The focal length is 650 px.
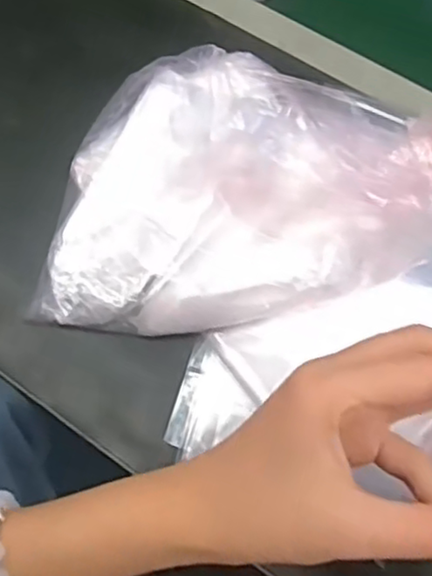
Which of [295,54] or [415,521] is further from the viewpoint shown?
[295,54]

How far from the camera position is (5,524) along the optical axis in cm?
28.7

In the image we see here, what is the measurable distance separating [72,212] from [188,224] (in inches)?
2.97

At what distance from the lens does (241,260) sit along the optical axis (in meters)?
0.42

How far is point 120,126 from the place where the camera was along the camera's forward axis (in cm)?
42.4

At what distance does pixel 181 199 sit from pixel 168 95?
0.07 meters

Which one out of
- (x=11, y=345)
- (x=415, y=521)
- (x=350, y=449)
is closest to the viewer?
(x=415, y=521)

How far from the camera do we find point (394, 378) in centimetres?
26.7

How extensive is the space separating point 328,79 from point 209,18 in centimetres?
10.1

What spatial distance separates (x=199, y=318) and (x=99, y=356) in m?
0.07

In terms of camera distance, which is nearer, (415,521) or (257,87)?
(415,521)

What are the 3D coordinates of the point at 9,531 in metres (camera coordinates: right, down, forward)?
(-0.089, 0.101, 0.284)

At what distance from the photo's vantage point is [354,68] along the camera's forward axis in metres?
0.49

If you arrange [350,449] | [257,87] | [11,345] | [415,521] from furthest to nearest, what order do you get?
[257,87]
[11,345]
[350,449]
[415,521]

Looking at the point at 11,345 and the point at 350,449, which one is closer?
the point at 350,449

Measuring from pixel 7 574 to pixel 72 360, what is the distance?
0.471ft

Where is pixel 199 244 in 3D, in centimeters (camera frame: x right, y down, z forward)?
(-1.1, -2.8, 40.9)

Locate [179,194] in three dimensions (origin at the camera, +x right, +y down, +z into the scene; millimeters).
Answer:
(-24, -61, 411)

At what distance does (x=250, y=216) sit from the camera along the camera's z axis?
0.42 metres

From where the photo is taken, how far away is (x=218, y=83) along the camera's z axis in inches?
16.21

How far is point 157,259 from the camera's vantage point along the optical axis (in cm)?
39.3

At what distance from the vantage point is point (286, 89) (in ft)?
1.46

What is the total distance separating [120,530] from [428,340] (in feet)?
0.48
